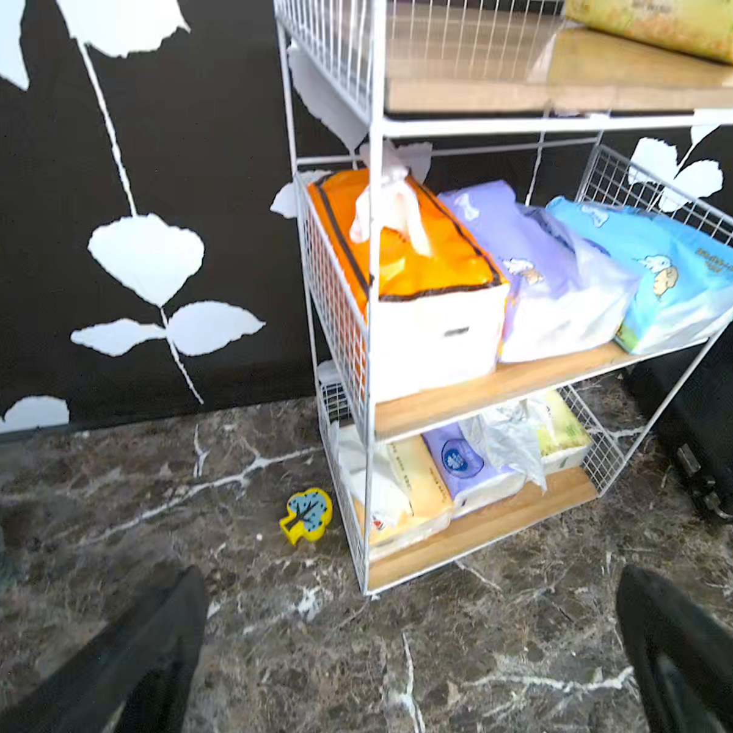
remaining fingertip advance to the blue pack at (699, 276) ... 8.4 in
the lilac pack at (573, 291) lateral side vs the fingertips ... right
the blue pack at (699, 276) L/R of the gripper ... right
the lilac pack at (573, 291) forward offset from the gripper tips along the gripper's axis ... 7.2 in
